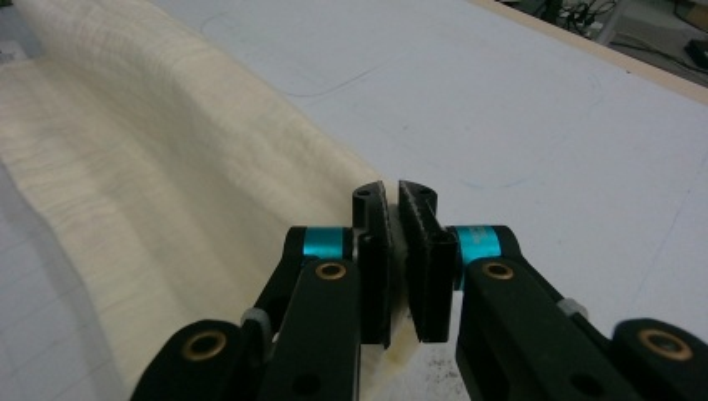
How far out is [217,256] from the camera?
0.164m

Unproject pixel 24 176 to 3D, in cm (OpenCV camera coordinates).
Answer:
(-17.3, -1.2, 19.0)

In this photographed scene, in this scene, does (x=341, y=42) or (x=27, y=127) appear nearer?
(x=27, y=127)

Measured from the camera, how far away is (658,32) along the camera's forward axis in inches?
68.75

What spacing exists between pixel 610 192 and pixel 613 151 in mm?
39

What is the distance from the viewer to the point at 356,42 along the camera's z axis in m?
0.291

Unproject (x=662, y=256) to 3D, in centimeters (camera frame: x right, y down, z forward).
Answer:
(15.4, 2.8, 18.0)

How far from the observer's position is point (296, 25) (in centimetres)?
30.4

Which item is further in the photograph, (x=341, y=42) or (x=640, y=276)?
(x=341, y=42)

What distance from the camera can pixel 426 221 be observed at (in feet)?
0.278

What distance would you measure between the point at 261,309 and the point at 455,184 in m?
0.156

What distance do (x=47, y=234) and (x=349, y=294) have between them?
0.179 m

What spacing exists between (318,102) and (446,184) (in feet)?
0.334

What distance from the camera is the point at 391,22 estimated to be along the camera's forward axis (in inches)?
12.40

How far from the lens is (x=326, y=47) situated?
0.285 meters

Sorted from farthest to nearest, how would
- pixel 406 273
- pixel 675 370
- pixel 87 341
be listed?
1. pixel 87 341
2. pixel 406 273
3. pixel 675 370

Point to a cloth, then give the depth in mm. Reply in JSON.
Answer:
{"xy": [167, 182], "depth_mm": 186}

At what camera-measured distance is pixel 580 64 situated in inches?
11.39

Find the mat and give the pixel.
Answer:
(211, 166)
